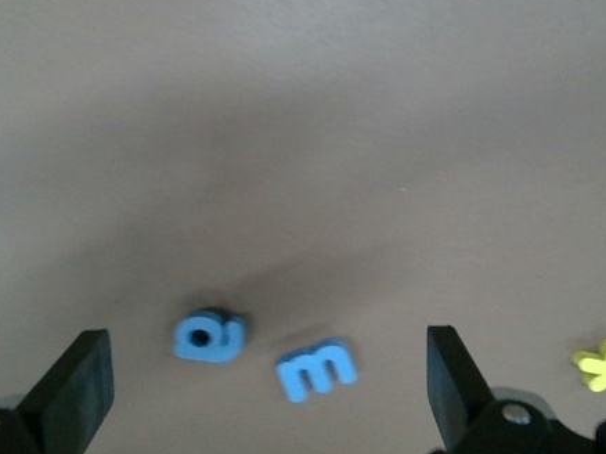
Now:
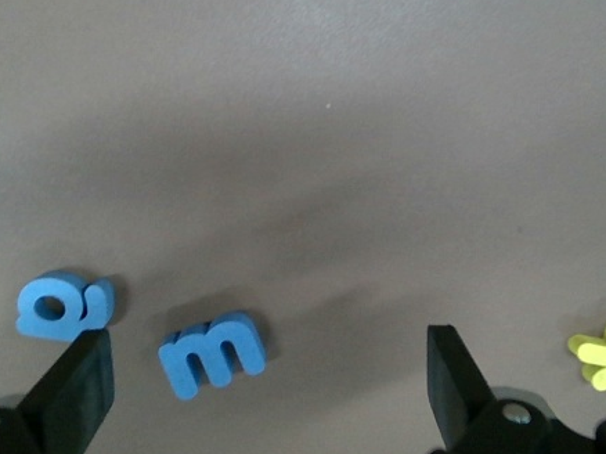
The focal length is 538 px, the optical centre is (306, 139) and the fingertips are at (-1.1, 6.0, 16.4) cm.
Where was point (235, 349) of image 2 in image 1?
[334, 365]
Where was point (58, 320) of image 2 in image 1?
[205, 346]
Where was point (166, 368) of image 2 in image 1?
[282, 379]
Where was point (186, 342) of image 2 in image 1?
[298, 361]
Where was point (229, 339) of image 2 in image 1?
[329, 358]
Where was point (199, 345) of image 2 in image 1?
[308, 363]
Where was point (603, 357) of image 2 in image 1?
[598, 367]
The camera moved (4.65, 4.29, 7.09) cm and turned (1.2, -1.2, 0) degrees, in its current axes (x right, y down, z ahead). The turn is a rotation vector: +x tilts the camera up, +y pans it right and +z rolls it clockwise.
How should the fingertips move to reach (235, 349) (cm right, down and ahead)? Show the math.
Match in image 1: (334, 365)
Lens distortion: small
Corrected for the turn = (334, 365) rotated by (-1.2, 1.2, 0) degrees = (346, 379)
Disparity in x = 346 - 235 = 111 px
Pixels from centre = 346 - 306 = 40 px
Depth = (focal length · move right - pixels from centre · move ahead) / disparity = (538 · 4.65 - 40 · 7.09) / 111 = (2501.7 - 283.6) / 111 = 2218.1 / 111 = 20.0 cm
Right of the camera = (x - centre x) · depth / focal length = (235 - 306) · 20.0 / 538 = -2.6 cm
Down from the camera = (y - centre y) · depth / focal length = (349 - 139) · 20.0 / 538 = 7.8 cm
From the fingertips = (right, down, depth) - fingertips = (-2.6, 7.8, 20.0) - (-1.1, 6.0, 16.4) = (-1.5, 1.8, 3.6) cm
Would closing now pinch that exact spot? no
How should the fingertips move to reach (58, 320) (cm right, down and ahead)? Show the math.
Match in image 1: (205, 346)
Lens distortion: small
Corrected for the turn = (205, 346) rotated by (-1.2, 1.2, 0) degrees = (216, 358)
Disparity in x = 216 - 58 = 158 px
Pixels from centre = 216 - 306 = -90 px
Depth = (focal length · move right - pixels from centre · move ahead) / disparity = (538 · 4.65 - (-90) · 7.09) / 158 = (2501.7 - (-638.1)) / 158 = 3139.8 / 158 = 19.9 cm
Right of the camera ≈ -9.3 cm
Down from the camera ≈ 6.8 cm
From the fingertips = (right, down, depth) - fingertips = (-9.3, 6.8, 19.9) - (-1.1, 6.0, 16.4) = (-8.2, 0.8, 3.5) cm
Would closing now pinch that exact spot? no
